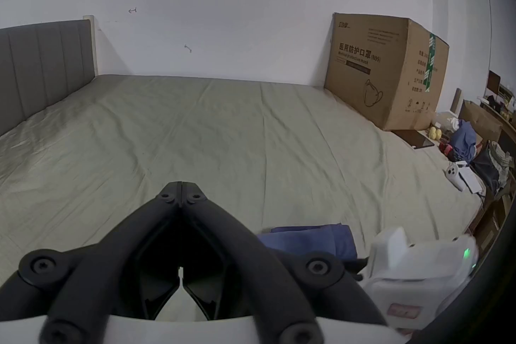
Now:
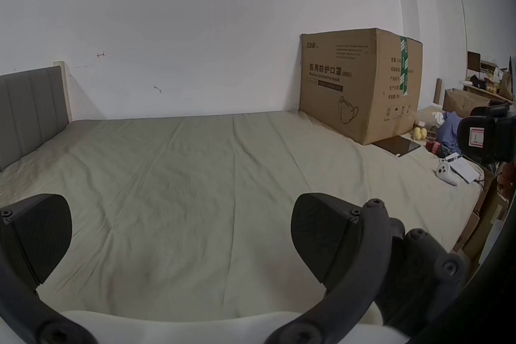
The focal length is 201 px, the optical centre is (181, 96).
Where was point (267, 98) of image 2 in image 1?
[295, 70]
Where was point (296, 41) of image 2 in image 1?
[328, 20]
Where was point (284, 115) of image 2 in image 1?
[309, 89]
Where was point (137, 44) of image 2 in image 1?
[170, 2]
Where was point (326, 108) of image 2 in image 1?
[352, 89]
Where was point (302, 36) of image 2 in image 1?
[335, 14]
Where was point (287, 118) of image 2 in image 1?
[312, 92]
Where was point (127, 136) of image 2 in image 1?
[156, 91]
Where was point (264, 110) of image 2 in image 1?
[290, 82]
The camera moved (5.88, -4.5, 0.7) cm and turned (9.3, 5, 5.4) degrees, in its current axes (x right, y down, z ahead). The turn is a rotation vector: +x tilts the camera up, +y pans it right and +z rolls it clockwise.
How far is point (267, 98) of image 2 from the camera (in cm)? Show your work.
Same point in image 1: (295, 70)
Lens distortion: too large to triangulate
Depth by eye ≈ 119.6 cm
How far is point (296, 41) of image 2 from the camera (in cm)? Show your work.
Same point in image 1: (328, 20)
Lens distortion: too large to triangulate
Depth by eye ≈ 111.9 cm
